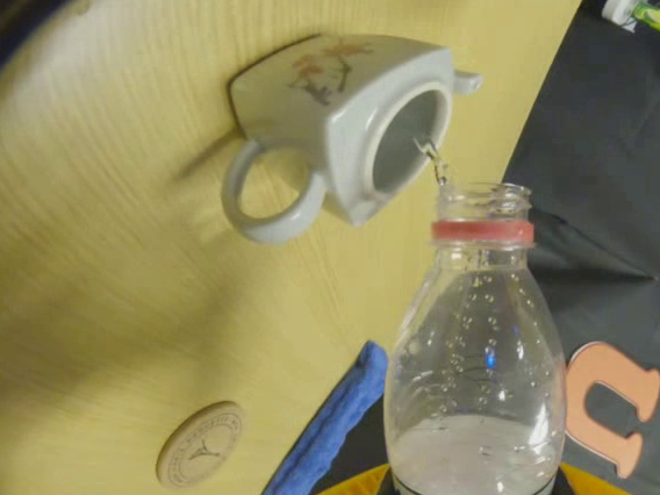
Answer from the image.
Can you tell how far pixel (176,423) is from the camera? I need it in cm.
I'd say 24.9 centimeters.
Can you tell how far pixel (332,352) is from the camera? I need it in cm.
I'd say 42.1 centimeters.
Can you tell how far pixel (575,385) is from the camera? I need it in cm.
I'd say 56.5 centimeters.
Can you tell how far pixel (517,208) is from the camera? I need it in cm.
I'd say 9.5 centimeters.
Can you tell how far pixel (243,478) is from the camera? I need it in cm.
I'd say 36.2 centimeters.
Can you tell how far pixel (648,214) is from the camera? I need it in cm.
I'd say 66.6 centimeters.
